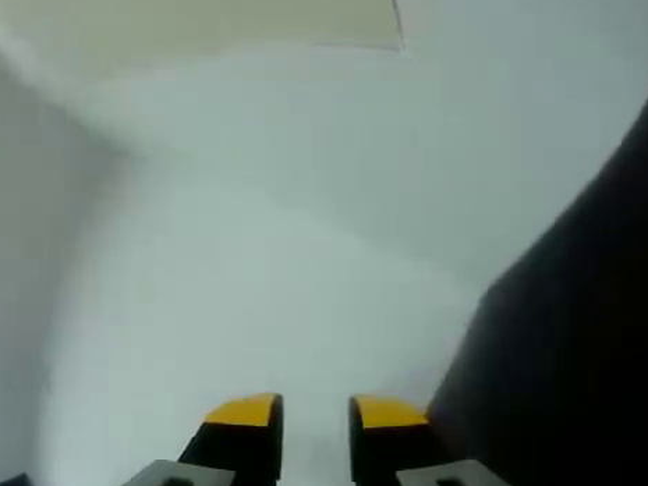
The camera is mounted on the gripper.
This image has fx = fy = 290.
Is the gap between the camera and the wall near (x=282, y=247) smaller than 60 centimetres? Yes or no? no
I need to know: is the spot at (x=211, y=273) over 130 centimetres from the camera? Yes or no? no
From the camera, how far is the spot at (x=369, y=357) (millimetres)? The spot at (x=369, y=357) sits about 594 millimetres away.
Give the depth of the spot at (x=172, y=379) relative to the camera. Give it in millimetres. 727 millimetres, roughly.
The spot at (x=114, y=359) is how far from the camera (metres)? Roughly 0.827 metres.
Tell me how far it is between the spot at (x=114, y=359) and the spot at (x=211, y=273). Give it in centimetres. 57.0 centimetres
